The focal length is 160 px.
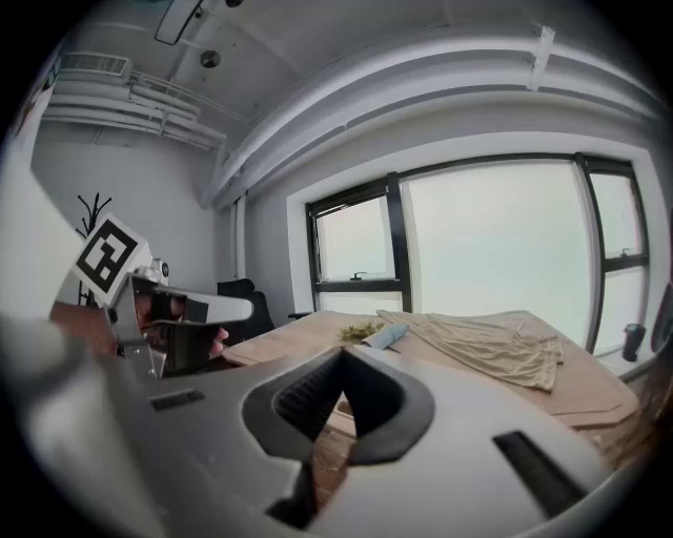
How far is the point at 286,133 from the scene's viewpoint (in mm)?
920

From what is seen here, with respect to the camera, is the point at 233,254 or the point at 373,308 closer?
the point at 373,308

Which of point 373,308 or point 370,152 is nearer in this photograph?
point 370,152

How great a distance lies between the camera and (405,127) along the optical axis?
0.819 meters

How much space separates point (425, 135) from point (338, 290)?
1.410 metres

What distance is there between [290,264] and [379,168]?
3.560ft

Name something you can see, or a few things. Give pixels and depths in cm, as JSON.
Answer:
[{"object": "umbrella", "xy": [386, 334], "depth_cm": 57.2}]

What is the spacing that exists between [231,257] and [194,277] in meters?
0.545

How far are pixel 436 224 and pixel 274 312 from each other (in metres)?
1.695

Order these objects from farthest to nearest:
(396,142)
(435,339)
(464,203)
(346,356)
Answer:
(464,203) > (396,142) > (435,339) > (346,356)

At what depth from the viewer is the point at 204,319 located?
0.368 feet

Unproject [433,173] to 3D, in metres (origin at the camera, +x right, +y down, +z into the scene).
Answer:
(0.741, -0.731, 1.040)

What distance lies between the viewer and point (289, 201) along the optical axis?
1.443 m

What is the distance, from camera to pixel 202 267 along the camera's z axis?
1598mm

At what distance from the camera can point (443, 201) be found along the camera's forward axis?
3.415ft

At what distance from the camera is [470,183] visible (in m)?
0.913

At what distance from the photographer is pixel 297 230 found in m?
1.503

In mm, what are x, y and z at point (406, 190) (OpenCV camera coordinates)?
(547, -623, 1176)
